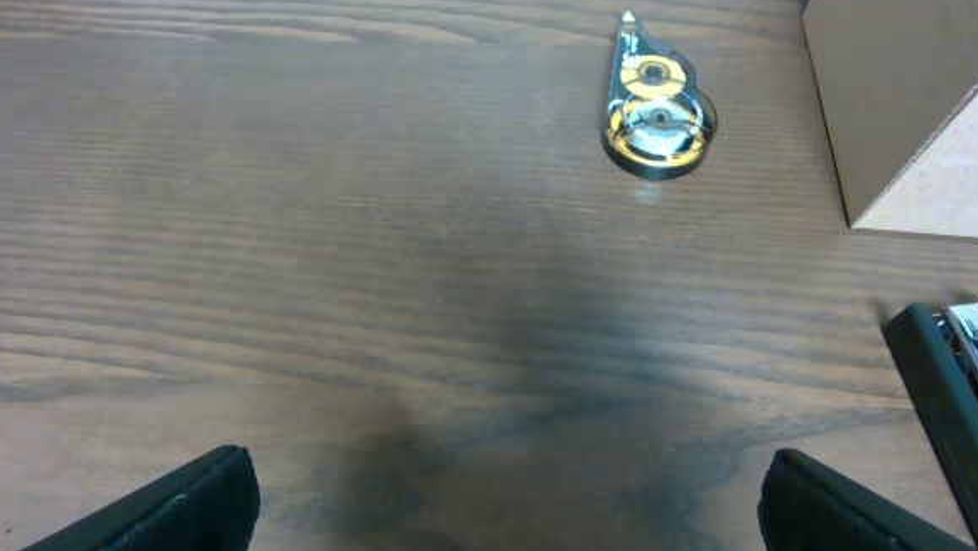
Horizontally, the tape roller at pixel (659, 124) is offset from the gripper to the right.
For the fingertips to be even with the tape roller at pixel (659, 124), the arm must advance 0.163 m.
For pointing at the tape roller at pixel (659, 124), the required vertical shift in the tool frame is up.
